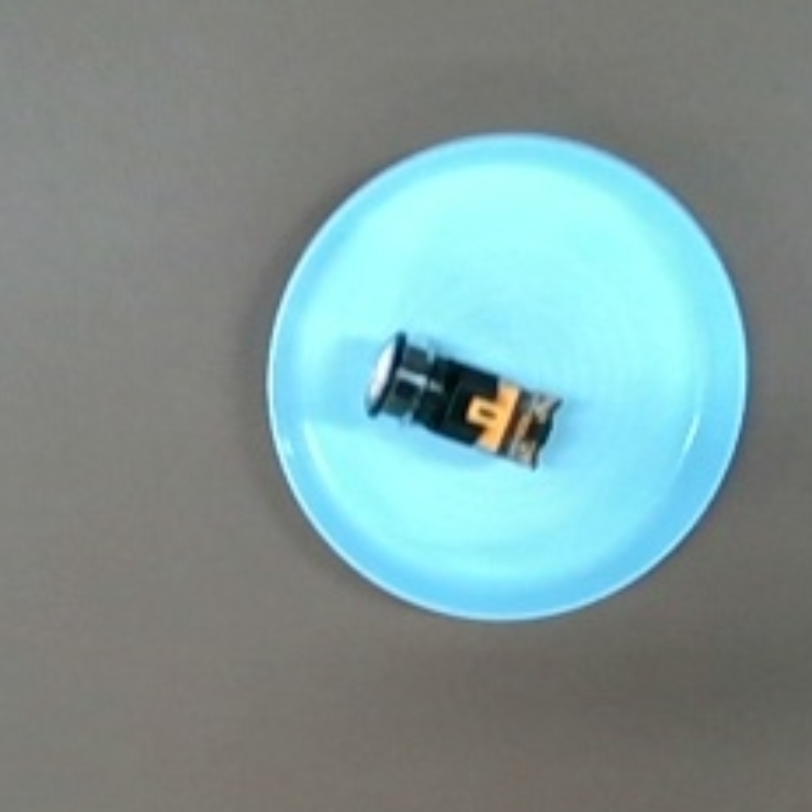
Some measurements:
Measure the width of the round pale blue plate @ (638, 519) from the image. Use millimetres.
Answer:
Approx. 187 mm.
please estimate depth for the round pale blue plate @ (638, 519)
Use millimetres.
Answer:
Approx. 548 mm.
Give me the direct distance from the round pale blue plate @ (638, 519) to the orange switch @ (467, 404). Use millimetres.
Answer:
Approx. 93 mm.
